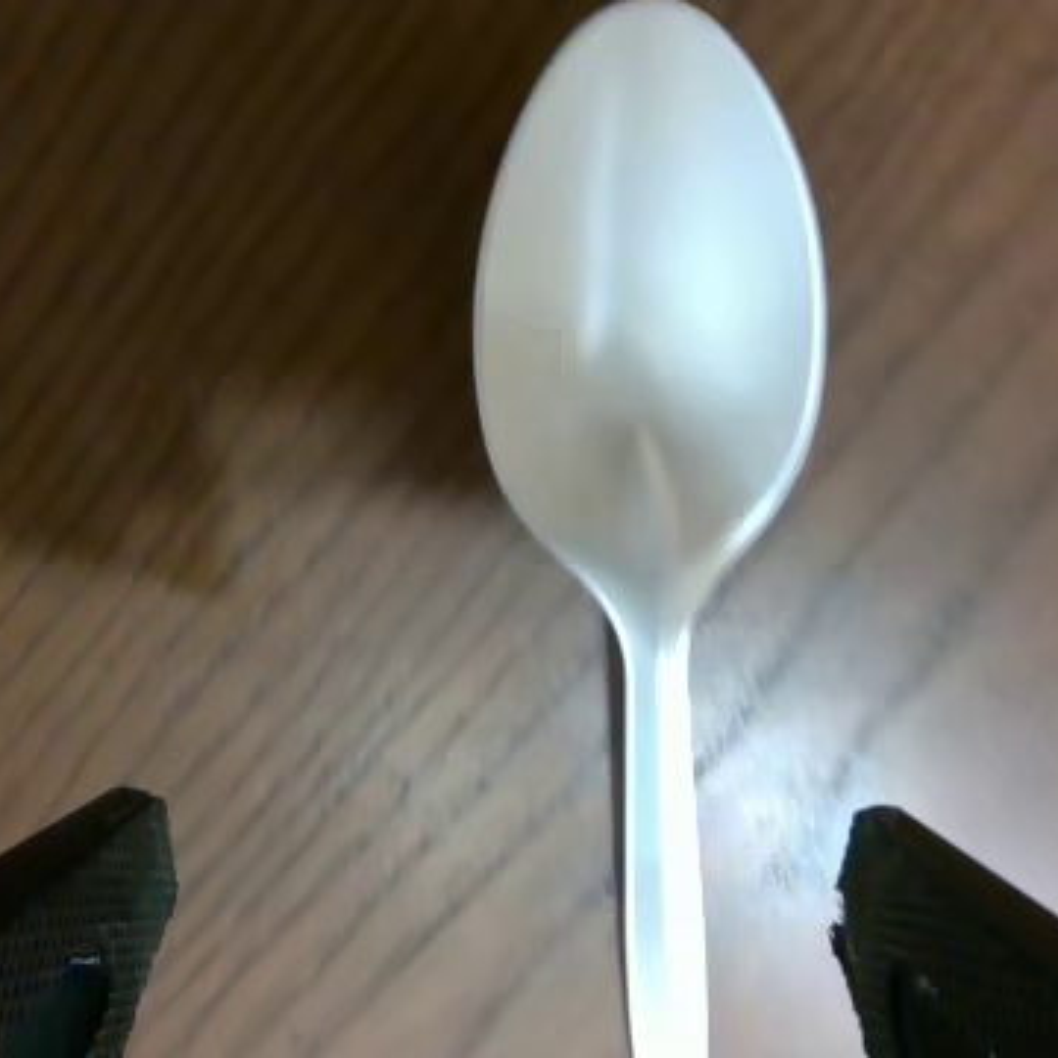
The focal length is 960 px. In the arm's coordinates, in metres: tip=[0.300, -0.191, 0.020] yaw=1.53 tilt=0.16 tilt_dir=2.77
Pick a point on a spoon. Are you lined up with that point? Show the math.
Spoon: pixel (648, 274)
Spot straight below the gripper: (487, 721)
Gap right in the picture ~ 0.016 m
Gap up in the picture ~ 0.057 m
Picture right, in the arm's axes = (cos(yaw), sin(yaw)) = (cos(1.53), sin(1.53)) = (0.041, 0.999)
Picture up, in the arm's axes = (-sin(yaw), cos(yaw)) = (-0.999, 0.041)
Move = gap right * picture right + gap up * picture up = 0.016 * (0.041, 0.999) + 0.057 * (-0.999, 0.041) = (-0.056, 0.018) m
Goal = tip + move = (0.300, -0.191) + (-0.056, 0.018) = (0.244, -0.173) m
Distance to move = sqrt((-0.056)**2 + 0.018**2) = 0.059 m
Lined up (within 0.02 m)? 0.059 >= 0.02, so no
